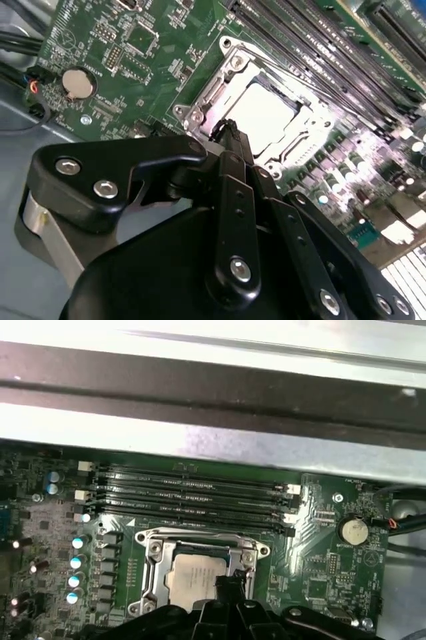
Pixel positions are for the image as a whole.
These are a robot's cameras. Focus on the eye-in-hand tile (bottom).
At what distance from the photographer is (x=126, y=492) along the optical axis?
0.656ft

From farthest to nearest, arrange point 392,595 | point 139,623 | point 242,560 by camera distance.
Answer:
1. point 392,595
2. point 242,560
3. point 139,623

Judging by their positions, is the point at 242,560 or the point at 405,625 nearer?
the point at 242,560

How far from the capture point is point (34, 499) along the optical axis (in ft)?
0.65

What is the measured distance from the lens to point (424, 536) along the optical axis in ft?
0.72

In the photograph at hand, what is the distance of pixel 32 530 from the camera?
0.660 ft

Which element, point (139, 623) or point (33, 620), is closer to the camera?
point (139, 623)

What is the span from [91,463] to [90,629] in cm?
12.7

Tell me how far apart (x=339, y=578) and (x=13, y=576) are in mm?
253

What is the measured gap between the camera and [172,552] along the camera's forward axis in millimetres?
196

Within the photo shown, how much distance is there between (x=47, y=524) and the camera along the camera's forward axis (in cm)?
20.1

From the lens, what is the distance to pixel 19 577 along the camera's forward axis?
20.2 cm

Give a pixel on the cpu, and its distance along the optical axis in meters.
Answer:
(192, 576), 0.195 meters

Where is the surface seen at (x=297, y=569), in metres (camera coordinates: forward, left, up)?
(0.204, -0.067, -0.066)

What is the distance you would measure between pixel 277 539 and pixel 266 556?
0.01 meters

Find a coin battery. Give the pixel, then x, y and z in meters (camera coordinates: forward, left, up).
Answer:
(352,530), at (0.198, -0.107, -0.036)

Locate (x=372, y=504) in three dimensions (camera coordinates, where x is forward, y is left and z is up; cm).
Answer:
(20.4, -12.5, -1.6)

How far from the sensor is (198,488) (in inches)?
7.87

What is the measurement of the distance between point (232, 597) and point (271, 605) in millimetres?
97
